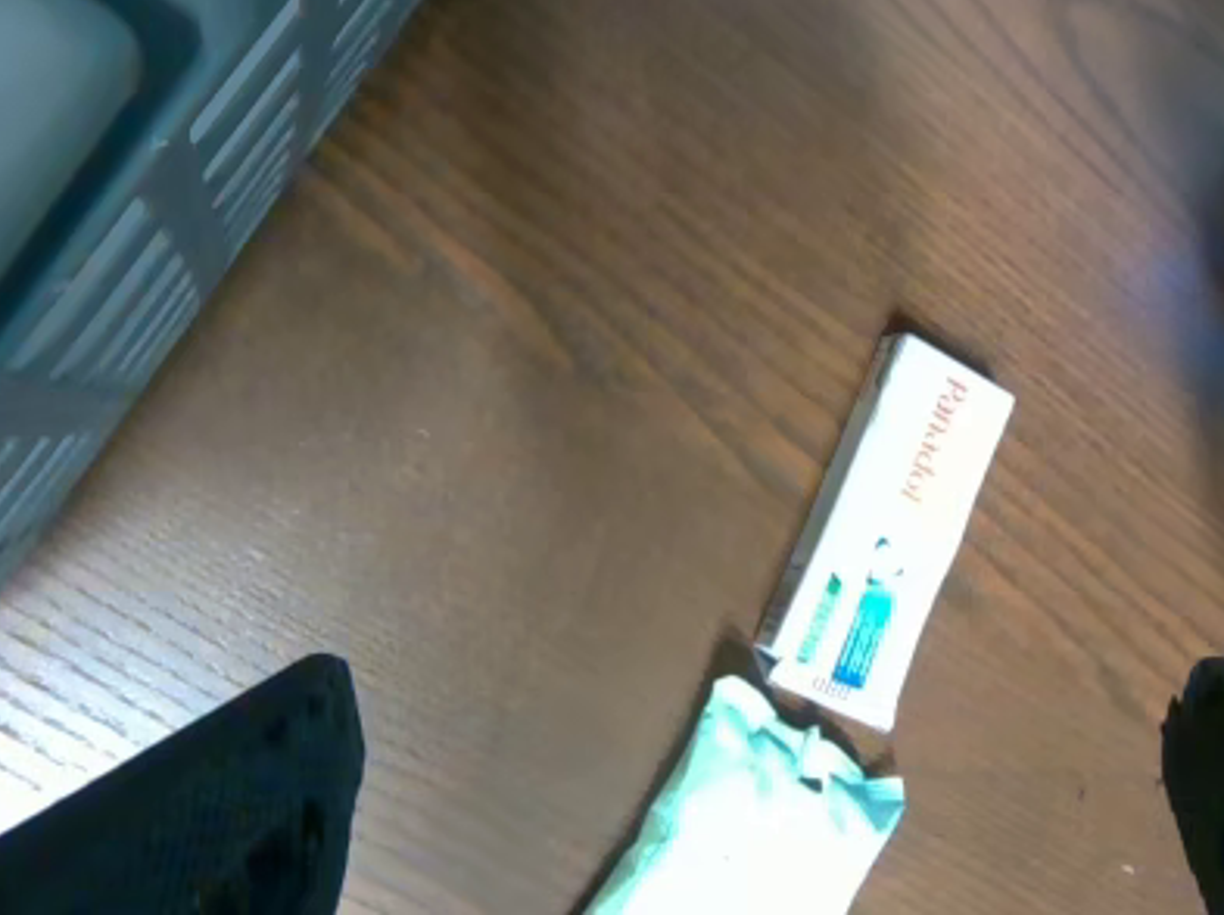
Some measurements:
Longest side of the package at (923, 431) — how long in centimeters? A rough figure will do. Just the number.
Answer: 13
